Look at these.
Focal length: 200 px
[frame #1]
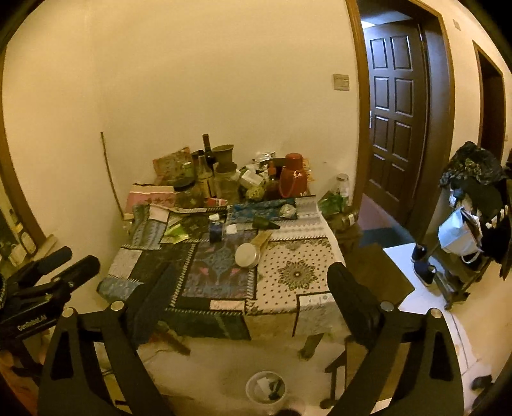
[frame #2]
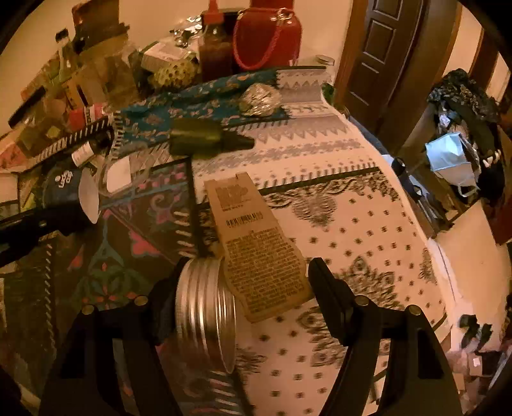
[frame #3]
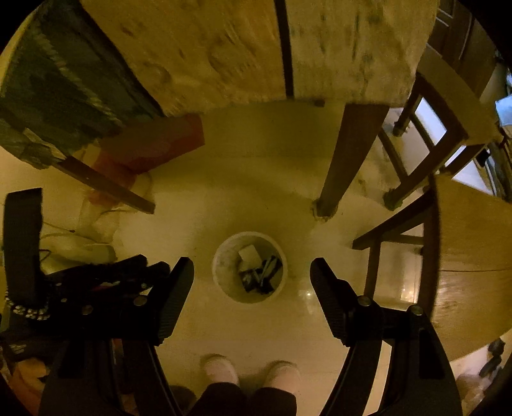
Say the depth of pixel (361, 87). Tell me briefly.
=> About 123 millimeters from the camera.
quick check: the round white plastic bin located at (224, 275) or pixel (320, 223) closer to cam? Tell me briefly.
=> The round white plastic bin located at (224, 275) is nearer.
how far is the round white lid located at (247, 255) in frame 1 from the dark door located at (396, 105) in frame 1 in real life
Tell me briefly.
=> I'd say 1782 millimeters.
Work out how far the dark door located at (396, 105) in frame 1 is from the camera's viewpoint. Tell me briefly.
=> I'd estimate 1178 millimeters.
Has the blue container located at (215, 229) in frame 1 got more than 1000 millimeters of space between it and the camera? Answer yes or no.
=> No
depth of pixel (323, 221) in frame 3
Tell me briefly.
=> 597 millimeters or so.
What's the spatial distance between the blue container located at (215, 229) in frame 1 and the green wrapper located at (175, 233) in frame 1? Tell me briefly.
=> Roughly 182 millimeters in a straight line.
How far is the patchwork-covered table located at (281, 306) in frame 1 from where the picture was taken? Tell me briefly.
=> The camera is 405 millimeters from the patchwork-covered table located at (281, 306) in frame 1.
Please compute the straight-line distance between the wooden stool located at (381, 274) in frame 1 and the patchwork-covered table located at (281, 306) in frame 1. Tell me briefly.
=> Roughly 587 millimeters.
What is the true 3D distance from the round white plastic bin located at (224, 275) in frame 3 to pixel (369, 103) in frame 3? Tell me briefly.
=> approx 472 millimeters
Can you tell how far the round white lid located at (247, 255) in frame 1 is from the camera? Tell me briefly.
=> Maybe 514 millimeters.
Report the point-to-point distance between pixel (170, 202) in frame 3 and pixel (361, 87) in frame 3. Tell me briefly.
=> roughly 737 millimeters
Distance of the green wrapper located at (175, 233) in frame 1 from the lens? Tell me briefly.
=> Looks like 674 millimeters.
